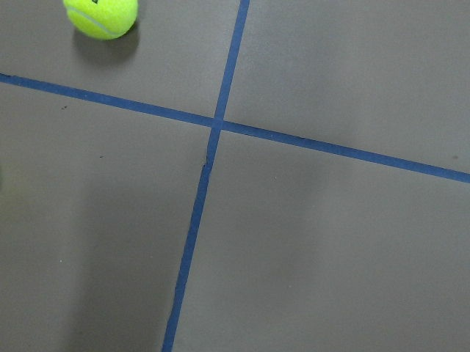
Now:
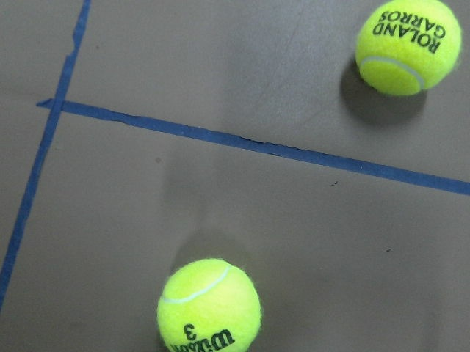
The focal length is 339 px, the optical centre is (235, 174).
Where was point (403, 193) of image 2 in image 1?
[116, 115]
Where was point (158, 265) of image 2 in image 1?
out of view
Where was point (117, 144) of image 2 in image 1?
out of view
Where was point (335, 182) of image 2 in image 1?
[65, 107]
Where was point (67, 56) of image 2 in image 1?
out of view
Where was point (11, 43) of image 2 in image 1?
out of view
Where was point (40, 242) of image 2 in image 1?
out of view
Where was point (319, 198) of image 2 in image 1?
[52, 118]
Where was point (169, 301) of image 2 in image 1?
out of view
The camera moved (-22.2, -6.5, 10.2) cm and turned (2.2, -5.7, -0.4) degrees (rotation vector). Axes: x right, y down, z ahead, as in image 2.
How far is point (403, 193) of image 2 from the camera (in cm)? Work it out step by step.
Match in image 1: (116, 115)
Lens distortion: small
Corrected for the turn = (116, 115) rotated by (-2.2, 5.7, 0.4) degrees = (154, 129)
Shift in x = 154 - 403 = -249 px
Pixels from centre = 154 - 235 = -81 px
Depth = (focal length * move right - pixels from centre * move ahead) / shift = (339 * (-22.2) - (-81) * 10.2) / (-249) = (-7525.8 - (-826.2)) / (-249) = -6699.6 / (-249) = 26.9 cm
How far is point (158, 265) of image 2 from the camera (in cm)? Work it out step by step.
Match in image 1: out of view, so can't triangulate
Estimated depth ~ 27.4 cm
